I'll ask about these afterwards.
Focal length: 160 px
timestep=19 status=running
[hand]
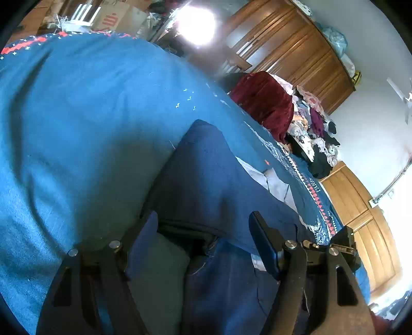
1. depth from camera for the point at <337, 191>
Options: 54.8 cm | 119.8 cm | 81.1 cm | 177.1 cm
119.8 cm
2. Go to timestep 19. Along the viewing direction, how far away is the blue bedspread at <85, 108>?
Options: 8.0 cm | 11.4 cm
11.4 cm
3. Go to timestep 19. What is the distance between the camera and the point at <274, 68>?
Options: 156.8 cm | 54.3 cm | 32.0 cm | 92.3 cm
156.8 cm
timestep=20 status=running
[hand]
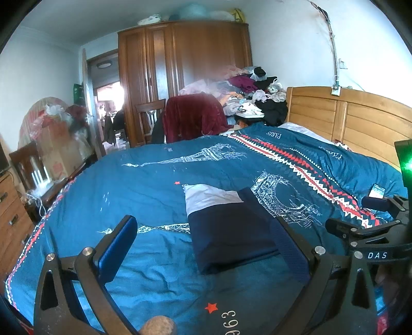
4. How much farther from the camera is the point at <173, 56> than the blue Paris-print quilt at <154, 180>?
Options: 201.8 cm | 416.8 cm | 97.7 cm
97.7 cm
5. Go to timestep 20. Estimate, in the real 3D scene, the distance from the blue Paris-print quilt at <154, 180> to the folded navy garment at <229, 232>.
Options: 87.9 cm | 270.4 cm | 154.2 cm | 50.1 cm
50.1 cm
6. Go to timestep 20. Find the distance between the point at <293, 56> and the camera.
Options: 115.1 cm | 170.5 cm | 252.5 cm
115.1 cm
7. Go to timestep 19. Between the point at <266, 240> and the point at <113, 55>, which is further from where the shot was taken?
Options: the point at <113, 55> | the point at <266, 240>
the point at <113, 55>
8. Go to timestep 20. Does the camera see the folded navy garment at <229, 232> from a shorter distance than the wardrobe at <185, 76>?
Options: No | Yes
Yes
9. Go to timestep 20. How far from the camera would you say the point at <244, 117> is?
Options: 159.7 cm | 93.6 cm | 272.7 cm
159.7 cm
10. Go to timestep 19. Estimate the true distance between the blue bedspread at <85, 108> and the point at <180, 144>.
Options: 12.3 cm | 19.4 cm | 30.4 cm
12.3 cm
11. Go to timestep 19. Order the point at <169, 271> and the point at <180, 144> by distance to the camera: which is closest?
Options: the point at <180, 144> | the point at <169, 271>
the point at <169, 271>
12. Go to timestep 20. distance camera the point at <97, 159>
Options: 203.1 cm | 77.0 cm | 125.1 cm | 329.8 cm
203.1 cm
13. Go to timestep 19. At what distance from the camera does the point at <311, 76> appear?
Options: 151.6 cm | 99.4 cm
151.6 cm
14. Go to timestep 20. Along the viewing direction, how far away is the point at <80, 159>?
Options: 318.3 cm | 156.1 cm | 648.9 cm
156.1 cm
